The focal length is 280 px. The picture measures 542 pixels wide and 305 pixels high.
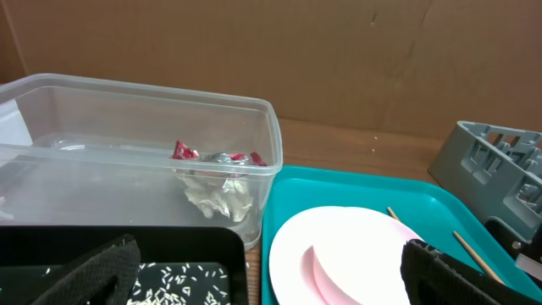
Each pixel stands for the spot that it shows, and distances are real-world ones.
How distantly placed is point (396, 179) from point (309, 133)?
0.670 ft

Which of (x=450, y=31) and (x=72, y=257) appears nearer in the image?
(x=72, y=257)

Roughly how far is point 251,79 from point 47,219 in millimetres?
424

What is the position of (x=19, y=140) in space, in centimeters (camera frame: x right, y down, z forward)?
(-30.4, -1.6, 32.9)

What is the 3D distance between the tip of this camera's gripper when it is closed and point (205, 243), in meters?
0.185

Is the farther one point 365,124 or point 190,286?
point 365,124

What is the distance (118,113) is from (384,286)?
395 mm

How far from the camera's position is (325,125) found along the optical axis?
63.1 centimetres

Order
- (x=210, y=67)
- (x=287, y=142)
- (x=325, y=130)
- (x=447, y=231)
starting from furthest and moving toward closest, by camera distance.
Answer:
(x=325, y=130), (x=210, y=67), (x=287, y=142), (x=447, y=231)

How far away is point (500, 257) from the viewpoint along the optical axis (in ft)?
1.100

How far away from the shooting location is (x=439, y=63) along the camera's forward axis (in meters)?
0.575

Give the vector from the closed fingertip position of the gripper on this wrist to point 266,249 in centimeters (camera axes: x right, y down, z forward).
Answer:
(-0.5, 6.8, 19.6)

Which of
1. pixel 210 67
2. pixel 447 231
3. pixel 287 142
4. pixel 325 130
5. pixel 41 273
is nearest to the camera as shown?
pixel 41 273

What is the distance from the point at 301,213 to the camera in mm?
322

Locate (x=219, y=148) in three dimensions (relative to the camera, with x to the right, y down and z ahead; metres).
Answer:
(-0.082, -0.008, 0.435)

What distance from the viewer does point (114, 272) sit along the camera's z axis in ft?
0.265

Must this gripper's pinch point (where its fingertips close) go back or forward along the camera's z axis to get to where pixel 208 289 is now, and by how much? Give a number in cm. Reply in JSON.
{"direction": "forward", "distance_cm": 15.4}

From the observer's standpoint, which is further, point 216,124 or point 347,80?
point 347,80

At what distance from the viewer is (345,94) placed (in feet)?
1.980

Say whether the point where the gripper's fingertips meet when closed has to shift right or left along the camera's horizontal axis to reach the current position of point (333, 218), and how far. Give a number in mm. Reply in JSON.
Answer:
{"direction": "right", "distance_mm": 74}

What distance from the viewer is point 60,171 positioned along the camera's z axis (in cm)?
23.9

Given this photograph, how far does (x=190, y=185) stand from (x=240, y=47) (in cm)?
37.5

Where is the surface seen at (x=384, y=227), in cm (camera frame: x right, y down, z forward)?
(12.4, 8.1, 30.2)

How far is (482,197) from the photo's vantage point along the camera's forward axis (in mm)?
400

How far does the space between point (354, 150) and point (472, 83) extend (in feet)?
1.041

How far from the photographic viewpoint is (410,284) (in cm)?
9.0

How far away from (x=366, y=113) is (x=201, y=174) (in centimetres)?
48.8
